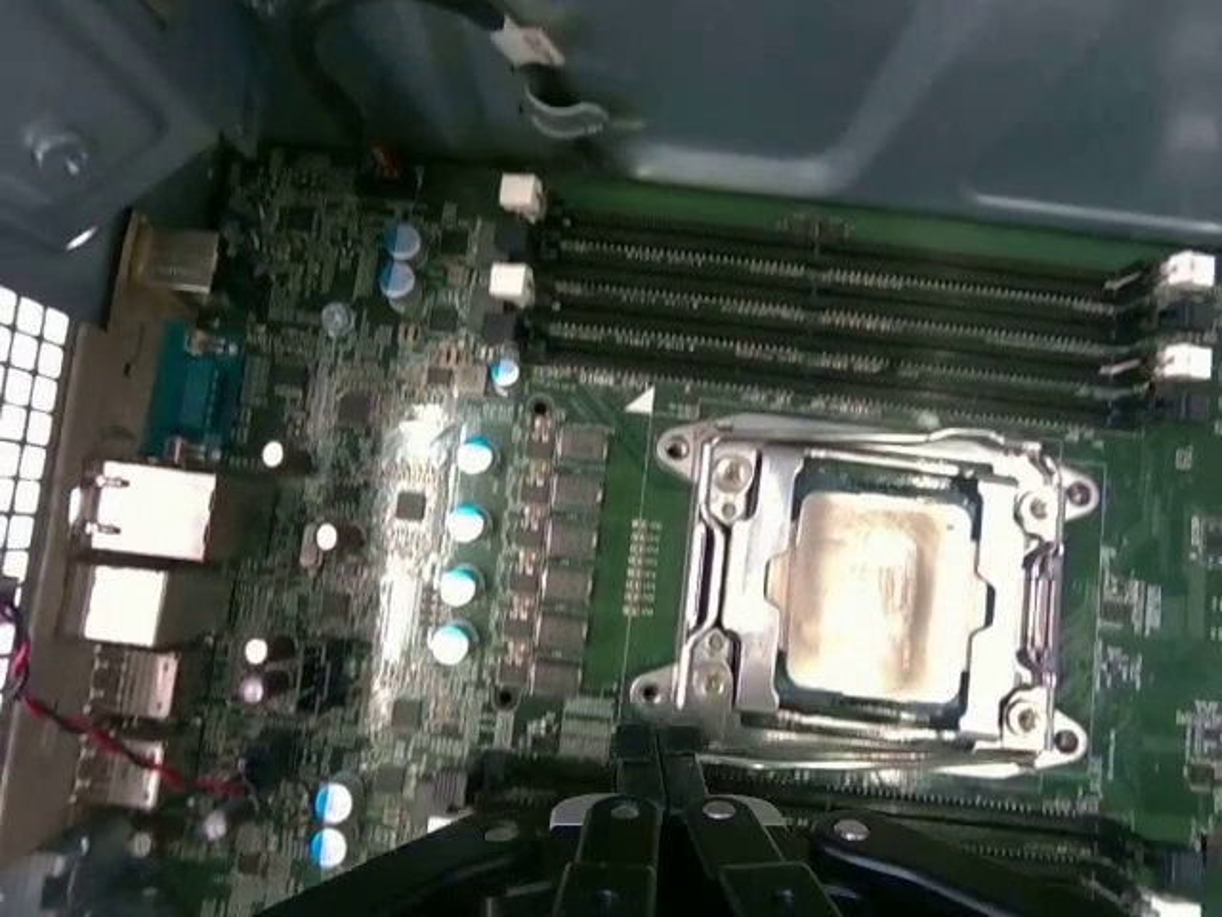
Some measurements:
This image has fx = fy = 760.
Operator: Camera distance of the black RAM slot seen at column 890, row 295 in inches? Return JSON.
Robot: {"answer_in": 7}
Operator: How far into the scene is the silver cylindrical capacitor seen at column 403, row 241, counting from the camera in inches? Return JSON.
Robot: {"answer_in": 7}
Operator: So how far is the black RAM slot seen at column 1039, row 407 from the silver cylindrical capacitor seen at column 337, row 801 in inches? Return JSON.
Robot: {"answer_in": 7}
